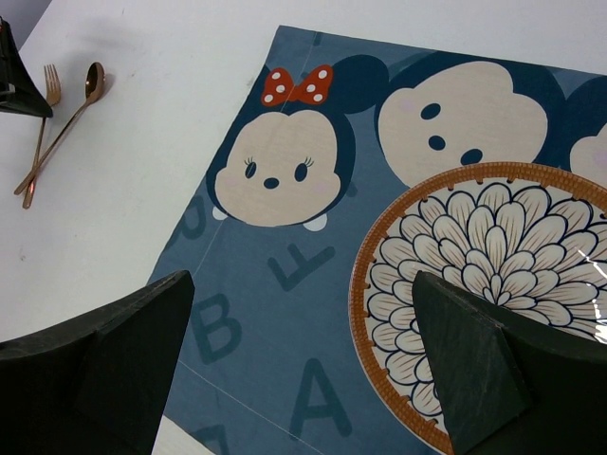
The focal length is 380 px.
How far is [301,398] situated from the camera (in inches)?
11.67

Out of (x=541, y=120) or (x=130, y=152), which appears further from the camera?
(x=130, y=152)

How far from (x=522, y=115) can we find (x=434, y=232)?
0.422 feet

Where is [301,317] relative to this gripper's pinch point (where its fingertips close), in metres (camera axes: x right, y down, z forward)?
(0.001, 0.056, 0.168)

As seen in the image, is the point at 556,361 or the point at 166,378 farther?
the point at 166,378

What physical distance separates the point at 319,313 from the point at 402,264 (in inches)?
3.14

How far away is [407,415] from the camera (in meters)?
0.242

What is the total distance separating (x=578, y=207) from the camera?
25.5 centimetres

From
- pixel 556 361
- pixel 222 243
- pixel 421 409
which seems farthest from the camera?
pixel 222 243

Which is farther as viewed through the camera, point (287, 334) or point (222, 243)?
point (222, 243)

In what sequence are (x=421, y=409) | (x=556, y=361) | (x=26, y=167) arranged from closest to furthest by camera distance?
(x=556, y=361) → (x=421, y=409) → (x=26, y=167)

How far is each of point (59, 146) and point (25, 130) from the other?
9.1 cm

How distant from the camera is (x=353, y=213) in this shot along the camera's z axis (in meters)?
0.332

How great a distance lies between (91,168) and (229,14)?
10.32 inches

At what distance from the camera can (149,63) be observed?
1.629 ft

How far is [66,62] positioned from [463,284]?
0.629 metres

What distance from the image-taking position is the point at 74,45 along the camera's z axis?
571 mm

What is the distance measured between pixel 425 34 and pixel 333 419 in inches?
14.25

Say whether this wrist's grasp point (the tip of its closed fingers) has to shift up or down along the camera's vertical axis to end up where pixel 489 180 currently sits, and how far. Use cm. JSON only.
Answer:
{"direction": "up", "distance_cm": 5.5}

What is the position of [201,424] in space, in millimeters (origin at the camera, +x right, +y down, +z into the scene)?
(-85, 170, 318)

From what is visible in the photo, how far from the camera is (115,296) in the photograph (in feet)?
1.291

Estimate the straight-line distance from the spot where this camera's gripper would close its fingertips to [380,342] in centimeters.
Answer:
15.1

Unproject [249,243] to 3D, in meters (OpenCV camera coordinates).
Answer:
(-0.048, 0.016, 0.357)

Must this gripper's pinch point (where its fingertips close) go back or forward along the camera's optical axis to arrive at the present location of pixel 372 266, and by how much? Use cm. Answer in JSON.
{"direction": "forward", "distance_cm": 13.8}

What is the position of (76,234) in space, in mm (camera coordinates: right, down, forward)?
(-267, 10, 441)

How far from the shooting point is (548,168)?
0.844ft

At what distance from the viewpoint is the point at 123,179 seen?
0.444 meters
